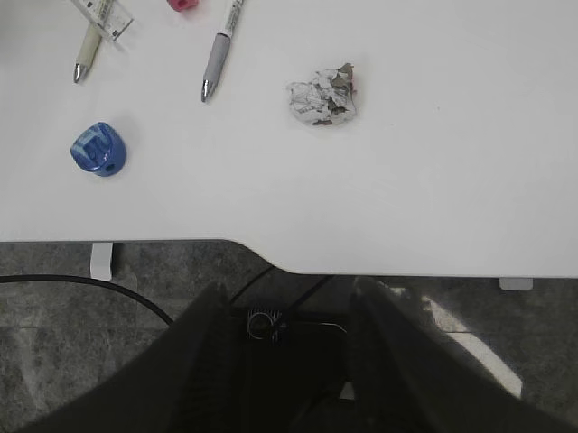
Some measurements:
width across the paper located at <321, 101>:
4.3 cm
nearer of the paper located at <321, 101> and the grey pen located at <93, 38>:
The paper
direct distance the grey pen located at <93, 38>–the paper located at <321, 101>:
22.6 cm
